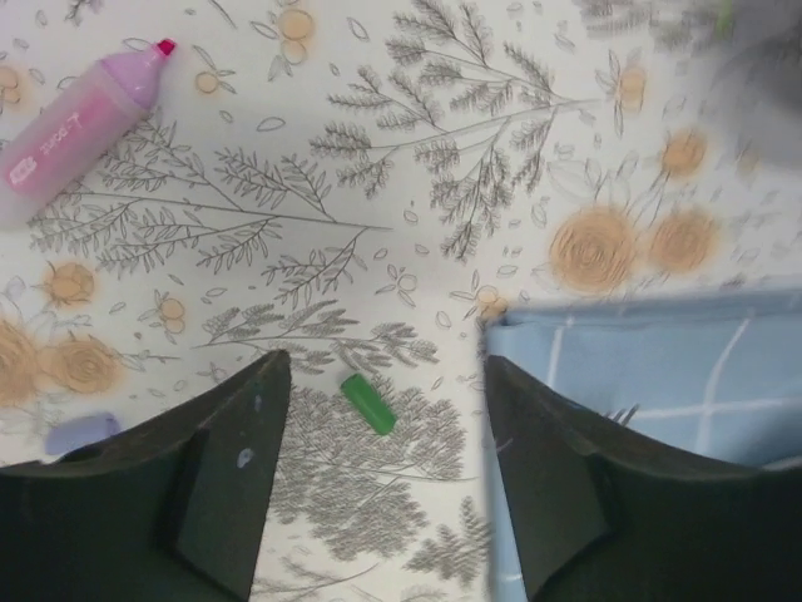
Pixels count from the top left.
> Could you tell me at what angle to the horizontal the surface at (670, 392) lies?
9 degrees
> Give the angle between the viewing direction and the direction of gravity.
16 degrees
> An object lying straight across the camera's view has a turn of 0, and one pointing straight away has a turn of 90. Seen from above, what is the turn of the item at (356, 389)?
51 degrees
